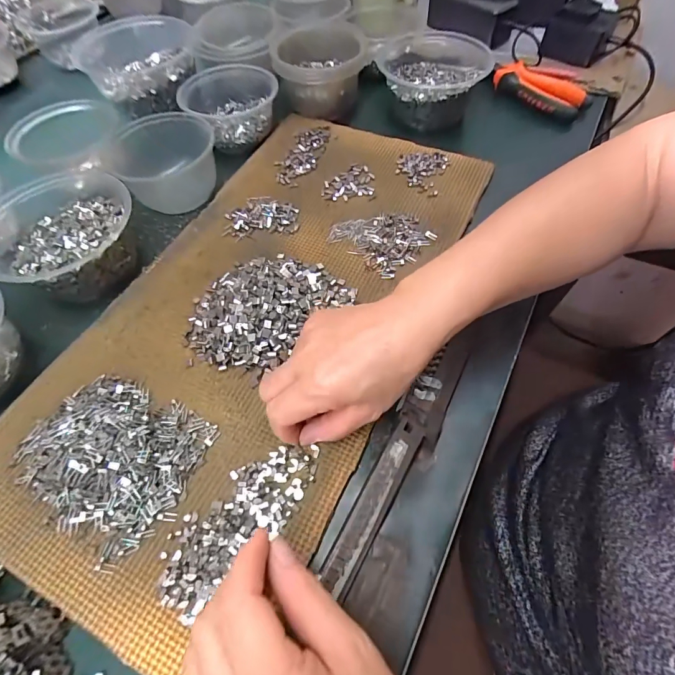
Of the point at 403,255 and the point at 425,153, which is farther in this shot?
the point at 425,153

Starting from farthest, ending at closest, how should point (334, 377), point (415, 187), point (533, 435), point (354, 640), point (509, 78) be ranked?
1. point (509, 78)
2. point (415, 187)
3. point (533, 435)
4. point (334, 377)
5. point (354, 640)

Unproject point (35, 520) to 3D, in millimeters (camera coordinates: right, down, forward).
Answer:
(-207, 125, 264)

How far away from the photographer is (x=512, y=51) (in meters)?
0.54

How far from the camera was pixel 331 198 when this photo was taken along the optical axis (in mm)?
420

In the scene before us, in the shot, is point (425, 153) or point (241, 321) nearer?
point (241, 321)

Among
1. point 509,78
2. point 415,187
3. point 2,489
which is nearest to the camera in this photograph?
point 2,489

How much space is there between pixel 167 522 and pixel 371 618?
14.4cm

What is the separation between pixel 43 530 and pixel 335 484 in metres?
0.20

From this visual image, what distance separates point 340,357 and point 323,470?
90 mm

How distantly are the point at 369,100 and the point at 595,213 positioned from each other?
1.130 ft

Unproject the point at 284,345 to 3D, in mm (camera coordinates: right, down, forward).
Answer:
(-43, 6, 314)

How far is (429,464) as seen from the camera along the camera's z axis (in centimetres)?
27.9

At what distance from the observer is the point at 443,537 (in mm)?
259

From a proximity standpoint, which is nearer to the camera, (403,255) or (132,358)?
(132,358)

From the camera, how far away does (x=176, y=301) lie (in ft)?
1.18

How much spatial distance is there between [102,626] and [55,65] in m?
0.74

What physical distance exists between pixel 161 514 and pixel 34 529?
0.09m

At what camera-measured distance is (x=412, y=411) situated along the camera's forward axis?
0.28 m

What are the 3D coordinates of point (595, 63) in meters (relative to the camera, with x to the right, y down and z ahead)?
(0.351, -0.372, 0.524)

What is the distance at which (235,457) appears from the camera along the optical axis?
280 mm

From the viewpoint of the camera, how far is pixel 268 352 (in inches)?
12.31

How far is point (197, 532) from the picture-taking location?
0.25 meters
